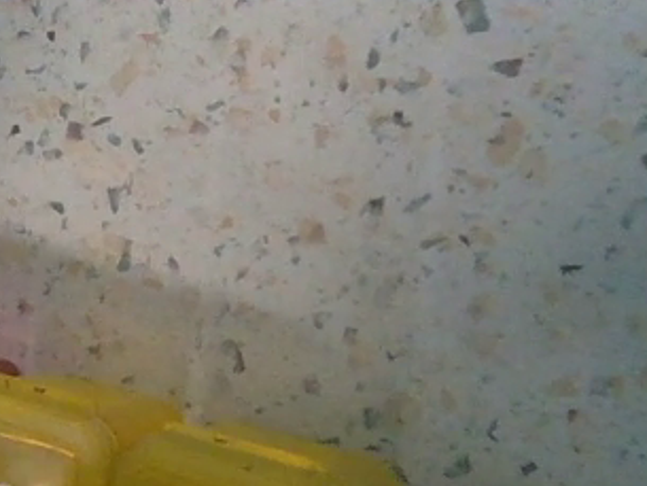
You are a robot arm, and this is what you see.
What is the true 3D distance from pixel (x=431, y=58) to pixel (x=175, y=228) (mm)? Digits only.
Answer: 41
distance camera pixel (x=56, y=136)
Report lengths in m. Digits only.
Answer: 0.122
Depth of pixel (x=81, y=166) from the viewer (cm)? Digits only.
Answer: 12.0
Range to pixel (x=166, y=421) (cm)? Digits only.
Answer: 10.1
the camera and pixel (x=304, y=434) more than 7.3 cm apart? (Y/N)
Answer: Y
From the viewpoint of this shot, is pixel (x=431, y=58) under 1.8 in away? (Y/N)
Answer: N
